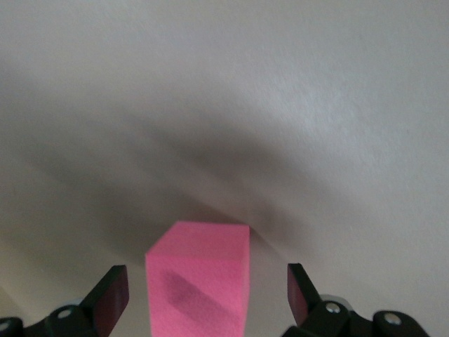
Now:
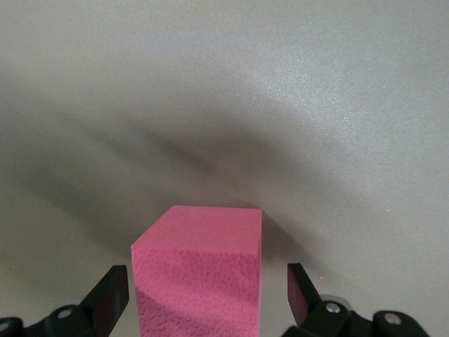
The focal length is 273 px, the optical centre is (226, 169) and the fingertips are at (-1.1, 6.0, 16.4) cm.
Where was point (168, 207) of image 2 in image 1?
[173, 222]
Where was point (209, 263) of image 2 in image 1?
[206, 270]
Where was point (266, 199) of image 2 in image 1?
[265, 204]
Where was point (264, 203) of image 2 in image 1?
[263, 207]
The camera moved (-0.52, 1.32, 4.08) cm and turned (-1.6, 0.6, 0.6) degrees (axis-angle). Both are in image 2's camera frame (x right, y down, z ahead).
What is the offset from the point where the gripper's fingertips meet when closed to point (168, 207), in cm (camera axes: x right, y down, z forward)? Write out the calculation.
In image 1: (173, 222)
Lens distortion: small
Corrected for the turn = (173, 222) rotated by (1.6, -0.6, -0.6) degrees = (171, 215)
Parallax in y = 215 - 207 = 8 px, too small to triangulate
Depth by eye ≈ 18.3 cm
Right of the camera = (x - centre x) × depth / focal length = (168 - 226) × 18.3 / 273 = -3.9 cm
Down from the camera = (y - centre y) × depth / focal length = (207 - 169) × 18.3 / 273 = 2.5 cm
Offset = (right, down, depth) - fingertips = (-3.9, 2.5, 18.3) - (-1.1, 6.0, 16.4) = (-2.8, -3.5, 1.9) cm
Between the fingers? no
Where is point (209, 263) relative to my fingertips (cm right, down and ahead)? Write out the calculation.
In image 1: (206, 270)
Lens distortion: small
Corrected for the turn = (206, 270) rotated by (1.6, -0.6, -0.6) degrees = (204, 262)
Parallax in x = 204 - 209 = -5 px, too small to triangulate
Depth by eye ≈ 12.1 cm
Right of the camera = (x - centre x) × depth / focal length = (209 - 226) × 12.1 / 273 = -0.8 cm
Down from the camera = (y - centre y) × depth / focal length = (263 - 169) × 12.1 / 273 = 4.2 cm
Offset = (right, down, depth) - fingertips = (-0.8, 4.2, 12.1) - (-1.1, 6.0, 16.4) = (0.3, -1.8, -4.3) cm
Between the fingers? no
